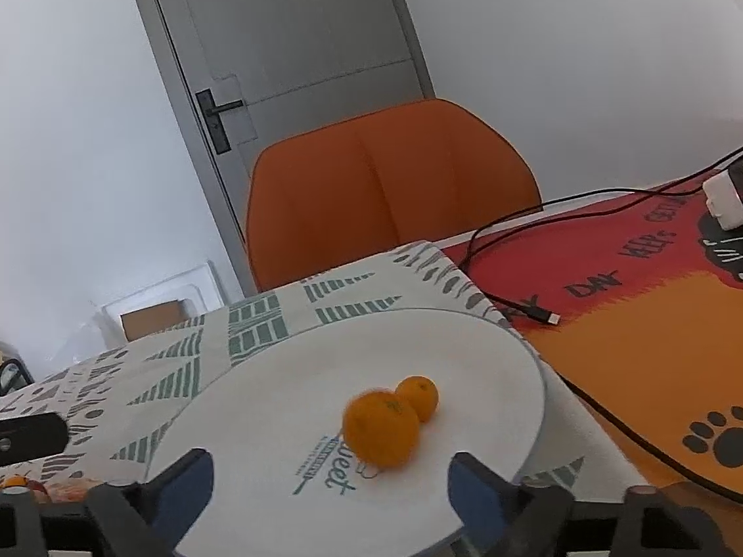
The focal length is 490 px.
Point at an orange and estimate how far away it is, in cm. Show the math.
Pixel: (381, 424)
Edges: (346, 407), (414, 449)
Size in the image = sqrt((414 - 346)^2 + (449 - 407)^2) = 80 px
Real size: about 3.9 cm
Distance from the camera = focal length * real size / size in the image = 490 * 3.9 / 80 = 23.9 cm
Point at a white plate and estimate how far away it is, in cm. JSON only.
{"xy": [272, 528], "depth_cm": 22.2}
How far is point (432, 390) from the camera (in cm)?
25.1
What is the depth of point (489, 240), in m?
0.505
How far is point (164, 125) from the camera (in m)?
1.513
